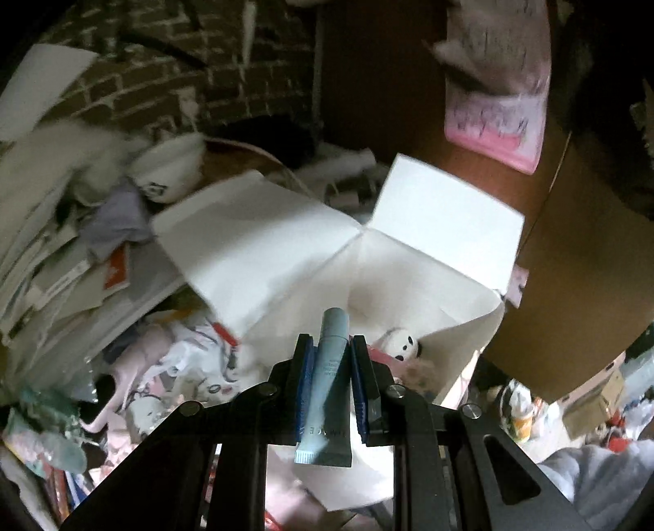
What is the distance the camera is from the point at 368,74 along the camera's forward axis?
1.417ft

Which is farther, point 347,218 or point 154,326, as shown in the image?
point 154,326

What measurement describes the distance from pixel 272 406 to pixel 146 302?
25.4cm

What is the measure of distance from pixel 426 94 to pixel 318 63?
0.351 meters

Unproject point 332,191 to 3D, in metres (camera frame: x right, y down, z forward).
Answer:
(0.010, -0.142, 0.394)

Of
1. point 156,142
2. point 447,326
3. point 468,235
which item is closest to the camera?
point 468,235

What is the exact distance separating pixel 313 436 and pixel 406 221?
0.186 metres

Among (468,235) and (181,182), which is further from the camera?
(181,182)

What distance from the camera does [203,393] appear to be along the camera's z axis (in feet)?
0.828

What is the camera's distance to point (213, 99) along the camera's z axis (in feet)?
1.406

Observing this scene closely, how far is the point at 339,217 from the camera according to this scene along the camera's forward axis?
228 millimetres

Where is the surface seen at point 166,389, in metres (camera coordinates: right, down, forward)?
(-0.202, 0.141, 0.247)

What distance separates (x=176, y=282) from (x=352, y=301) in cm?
21.9

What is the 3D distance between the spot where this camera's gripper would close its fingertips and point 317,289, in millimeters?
94

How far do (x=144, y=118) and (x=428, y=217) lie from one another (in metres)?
0.567

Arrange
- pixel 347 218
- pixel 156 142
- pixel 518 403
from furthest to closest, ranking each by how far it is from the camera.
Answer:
pixel 518 403 → pixel 156 142 → pixel 347 218

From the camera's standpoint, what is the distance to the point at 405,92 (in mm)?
397

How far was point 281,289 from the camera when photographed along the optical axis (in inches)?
7.09

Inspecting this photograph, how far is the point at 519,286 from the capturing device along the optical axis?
0.383m

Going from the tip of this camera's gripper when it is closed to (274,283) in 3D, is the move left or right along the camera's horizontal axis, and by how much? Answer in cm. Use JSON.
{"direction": "left", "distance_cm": 3.8}

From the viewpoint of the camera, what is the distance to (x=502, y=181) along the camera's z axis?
0.359 meters

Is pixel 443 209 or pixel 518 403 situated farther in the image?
pixel 518 403

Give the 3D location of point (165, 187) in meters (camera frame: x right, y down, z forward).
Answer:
(-0.191, -0.108, 0.239)

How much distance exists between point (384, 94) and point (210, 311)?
54.8 centimetres

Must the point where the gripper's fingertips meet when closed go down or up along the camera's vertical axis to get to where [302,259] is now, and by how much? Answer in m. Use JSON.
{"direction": "up", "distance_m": 0.049}

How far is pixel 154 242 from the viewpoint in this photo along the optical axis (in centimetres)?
28.8

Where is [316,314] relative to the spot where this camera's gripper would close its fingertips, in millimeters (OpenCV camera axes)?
(-9, 0, 112)
